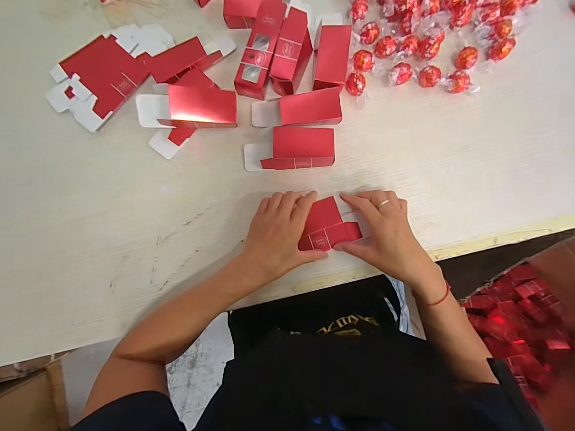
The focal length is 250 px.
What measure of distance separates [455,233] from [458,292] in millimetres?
449

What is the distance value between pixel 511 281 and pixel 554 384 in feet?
1.034

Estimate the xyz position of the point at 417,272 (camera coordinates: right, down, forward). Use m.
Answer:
(0.164, 0.071, 0.311)

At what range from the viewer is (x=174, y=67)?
0.393 meters

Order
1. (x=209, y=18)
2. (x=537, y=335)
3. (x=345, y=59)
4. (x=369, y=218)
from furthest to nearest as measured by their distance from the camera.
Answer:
1. (x=537, y=335)
2. (x=209, y=18)
3. (x=345, y=59)
4. (x=369, y=218)

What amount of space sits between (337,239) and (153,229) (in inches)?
11.67

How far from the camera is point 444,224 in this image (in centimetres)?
38.4

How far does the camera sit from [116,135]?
410mm

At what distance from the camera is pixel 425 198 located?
15.26 inches

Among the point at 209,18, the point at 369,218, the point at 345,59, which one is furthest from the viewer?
the point at 209,18

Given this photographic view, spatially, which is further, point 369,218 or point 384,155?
point 384,155

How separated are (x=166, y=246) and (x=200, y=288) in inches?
4.42

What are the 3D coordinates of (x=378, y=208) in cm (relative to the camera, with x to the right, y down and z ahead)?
(12.4, -0.9, 34.0)

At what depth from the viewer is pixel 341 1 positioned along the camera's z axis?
413mm

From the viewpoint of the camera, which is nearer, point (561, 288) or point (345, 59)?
point (345, 59)

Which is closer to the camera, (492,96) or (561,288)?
(492,96)

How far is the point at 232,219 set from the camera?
39.6 cm

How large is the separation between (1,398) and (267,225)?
5.192 feet

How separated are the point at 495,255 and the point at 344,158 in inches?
21.86

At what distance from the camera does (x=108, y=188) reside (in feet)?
1.456

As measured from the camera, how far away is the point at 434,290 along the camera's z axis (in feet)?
1.034

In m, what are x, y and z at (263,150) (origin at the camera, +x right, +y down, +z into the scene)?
(-0.039, -0.105, 0.398)

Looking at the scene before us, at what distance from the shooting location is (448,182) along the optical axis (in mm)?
391
